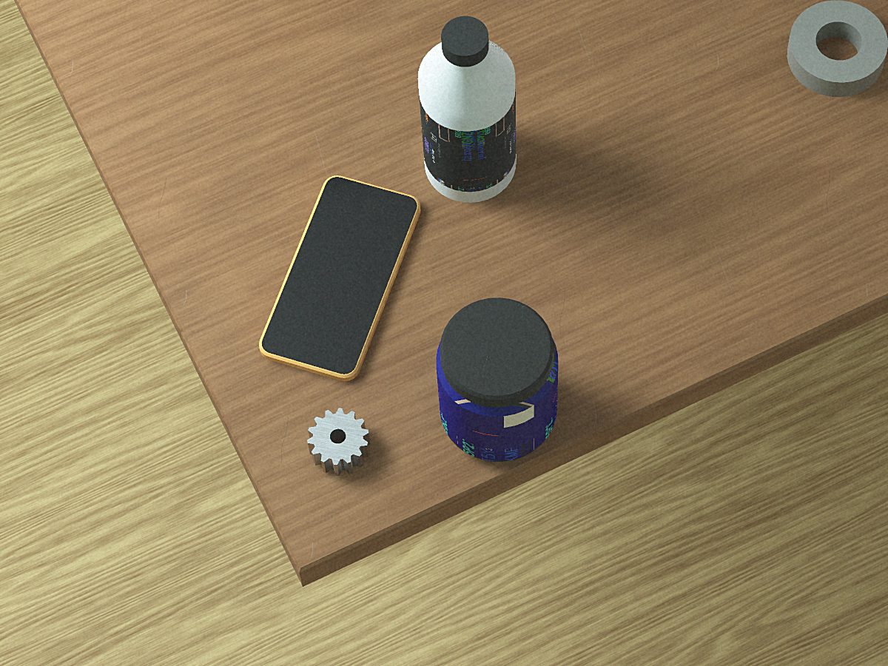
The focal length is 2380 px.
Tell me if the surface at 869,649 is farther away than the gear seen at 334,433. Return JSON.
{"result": true}
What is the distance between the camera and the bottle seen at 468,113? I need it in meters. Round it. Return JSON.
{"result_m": 1.5}
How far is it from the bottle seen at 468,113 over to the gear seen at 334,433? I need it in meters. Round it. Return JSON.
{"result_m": 0.2}
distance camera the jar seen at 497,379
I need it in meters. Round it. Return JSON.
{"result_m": 1.5}
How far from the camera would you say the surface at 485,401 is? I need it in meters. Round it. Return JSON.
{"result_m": 1.5}
